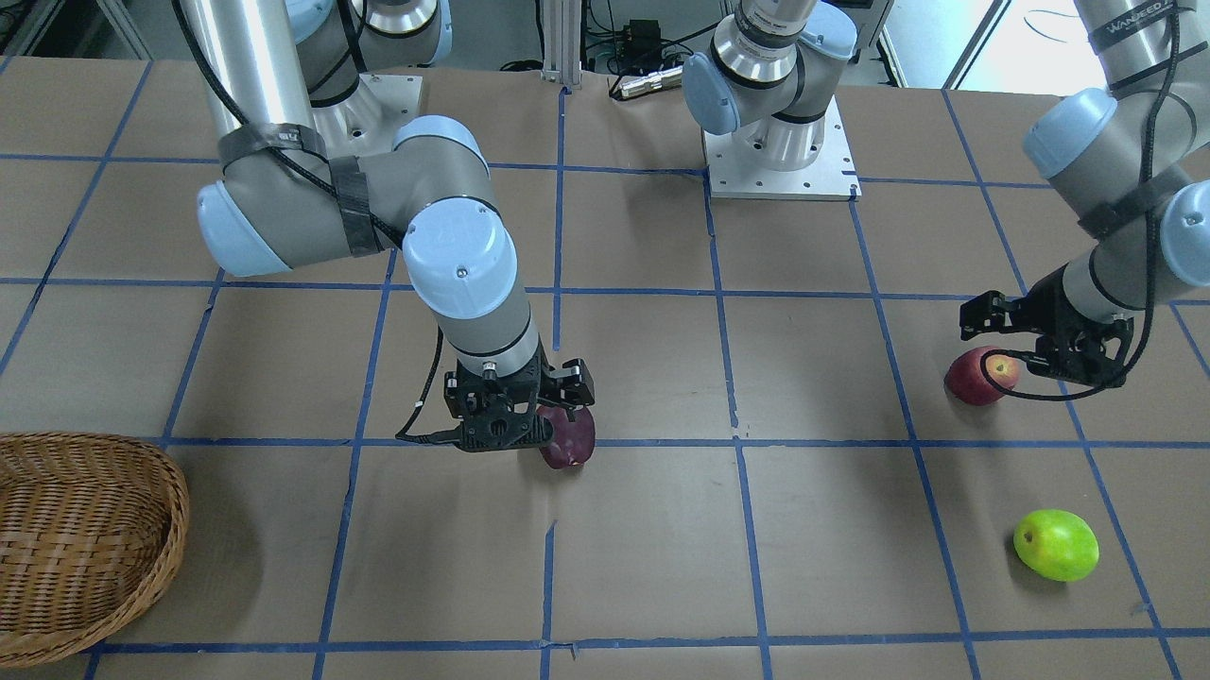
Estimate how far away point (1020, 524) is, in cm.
79.3
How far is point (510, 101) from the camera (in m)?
1.17
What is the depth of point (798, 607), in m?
0.77
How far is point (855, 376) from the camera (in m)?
0.93
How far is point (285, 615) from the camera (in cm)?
73.8
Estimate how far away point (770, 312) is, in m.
0.97
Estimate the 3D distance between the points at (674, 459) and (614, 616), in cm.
20.7
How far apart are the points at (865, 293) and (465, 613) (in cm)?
71.4
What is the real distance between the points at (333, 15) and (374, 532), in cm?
69.6
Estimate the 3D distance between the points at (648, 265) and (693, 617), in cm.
49.9
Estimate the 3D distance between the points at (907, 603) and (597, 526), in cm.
37.3
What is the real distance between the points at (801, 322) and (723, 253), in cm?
16.2
